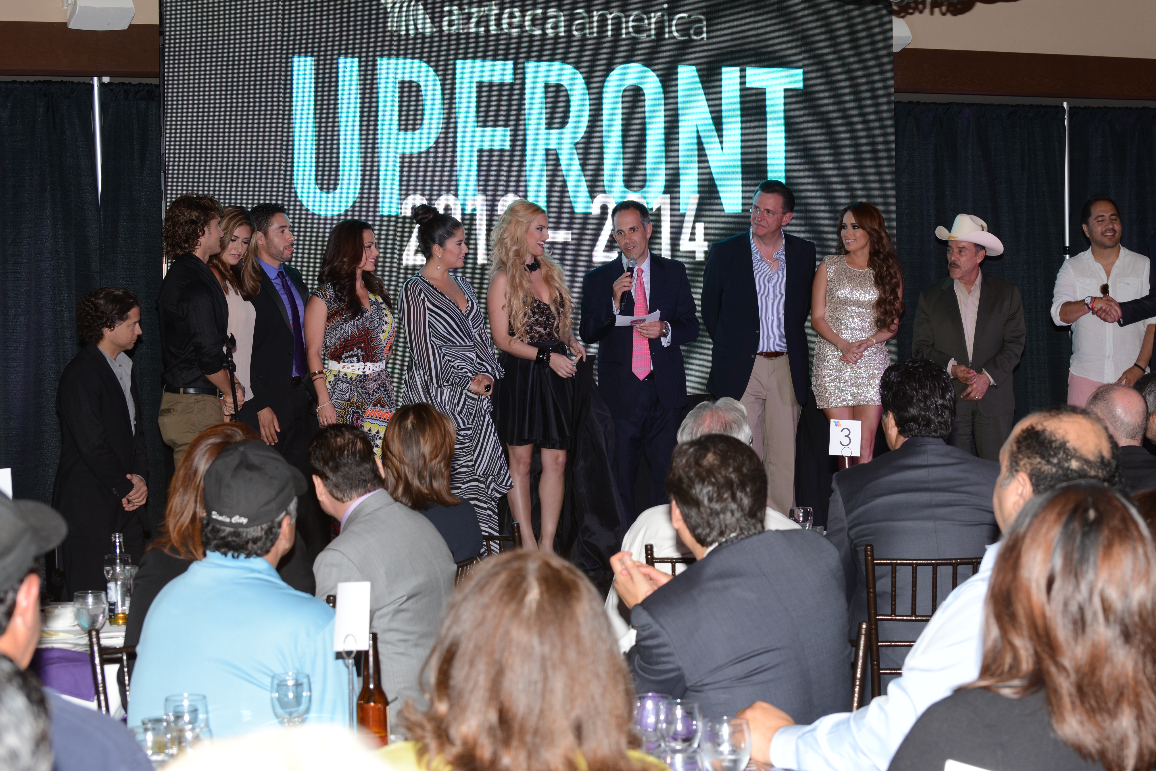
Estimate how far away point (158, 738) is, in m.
4.764
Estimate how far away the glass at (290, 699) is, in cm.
517.2
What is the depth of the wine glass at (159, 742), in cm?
480.0
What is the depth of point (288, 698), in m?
5.132
